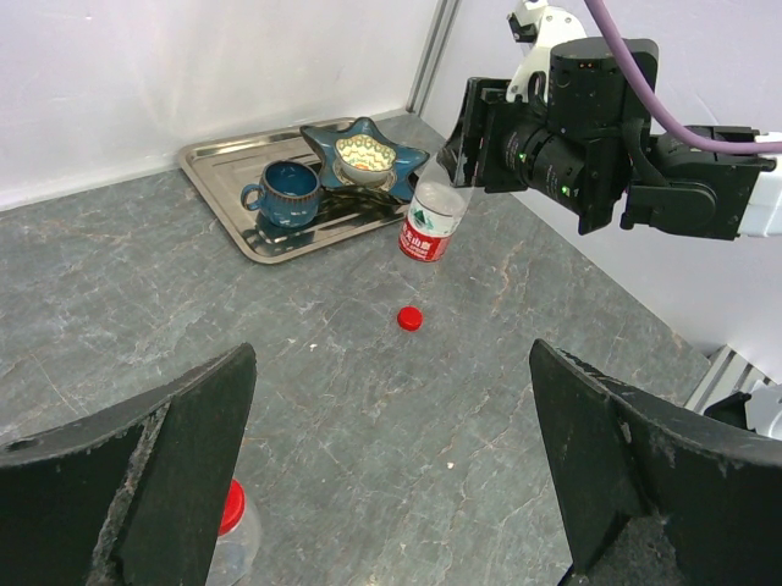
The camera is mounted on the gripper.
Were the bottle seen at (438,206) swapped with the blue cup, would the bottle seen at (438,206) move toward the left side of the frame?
Yes.

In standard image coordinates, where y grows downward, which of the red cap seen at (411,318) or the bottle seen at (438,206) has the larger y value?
The red cap.

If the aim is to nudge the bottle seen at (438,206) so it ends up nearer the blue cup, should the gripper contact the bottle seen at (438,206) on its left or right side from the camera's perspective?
Right.

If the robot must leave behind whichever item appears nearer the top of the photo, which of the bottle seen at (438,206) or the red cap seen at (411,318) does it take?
The red cap.

